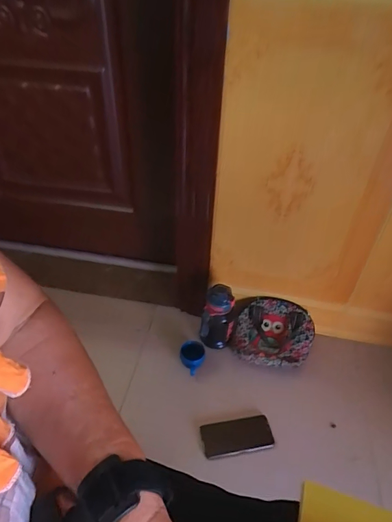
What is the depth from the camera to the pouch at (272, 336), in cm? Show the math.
Opposite edges: (232, 331), (315, 331)
Physical size across the line of sight ≈ 22.2 cm
Size in pixels = 315 − 232 = 83 px
Focal length ≈ 380 px
Depth = focal length × physical size / size in pixels = 380 × 22.2 / 83 = 101.6 cm
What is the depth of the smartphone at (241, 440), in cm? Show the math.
Opposite edges: (201, 442), (271, 429)
Physical size across the line of sight ≈ 16.1 cm
Size in pixels = √((271 − 201)² + (442 − 429)²) = 71 px
Depth = focal length × physical size / size in pixels = 380 × 16.1 / 71 = 86.2 cm
